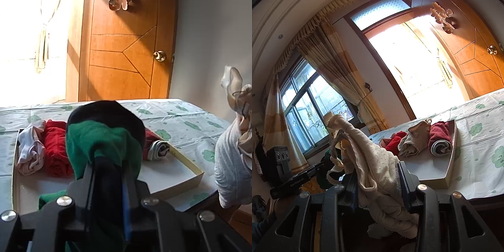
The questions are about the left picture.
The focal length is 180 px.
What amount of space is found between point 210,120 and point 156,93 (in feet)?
1.68

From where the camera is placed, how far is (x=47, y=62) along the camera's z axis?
2.66m

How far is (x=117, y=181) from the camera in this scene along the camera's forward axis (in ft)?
0.34

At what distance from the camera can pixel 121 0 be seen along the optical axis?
103.2 cm

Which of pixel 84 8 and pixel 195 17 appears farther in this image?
pixel 84 8

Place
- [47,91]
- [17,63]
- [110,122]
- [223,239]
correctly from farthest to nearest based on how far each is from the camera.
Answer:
[47,91] > [17,63] > [110,122] > [223,239]

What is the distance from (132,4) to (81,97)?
854mm

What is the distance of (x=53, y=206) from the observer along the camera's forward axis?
7.1cm

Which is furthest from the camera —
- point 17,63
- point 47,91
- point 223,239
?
point 47,91

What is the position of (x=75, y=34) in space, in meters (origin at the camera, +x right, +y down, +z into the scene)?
(-0.421, -0.787, 1.397)

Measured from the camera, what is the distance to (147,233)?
0.214 feet

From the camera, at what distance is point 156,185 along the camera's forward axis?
1.002ft

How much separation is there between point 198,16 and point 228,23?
191 millimetres

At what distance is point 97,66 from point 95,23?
340 millimetres

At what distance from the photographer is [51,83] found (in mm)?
2796

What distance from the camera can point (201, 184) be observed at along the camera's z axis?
1.036ft

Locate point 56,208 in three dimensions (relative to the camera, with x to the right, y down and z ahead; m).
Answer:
(-0.030, 0.036, 0.070)

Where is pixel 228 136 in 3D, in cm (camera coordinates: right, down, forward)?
(11.1, 1.2, 17.4)

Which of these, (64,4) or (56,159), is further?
(64,4)

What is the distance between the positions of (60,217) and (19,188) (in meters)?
0.23

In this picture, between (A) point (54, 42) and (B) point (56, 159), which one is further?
(A) point (54, 42)

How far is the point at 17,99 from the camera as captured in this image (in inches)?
94.71

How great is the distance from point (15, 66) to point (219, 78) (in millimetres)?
2593
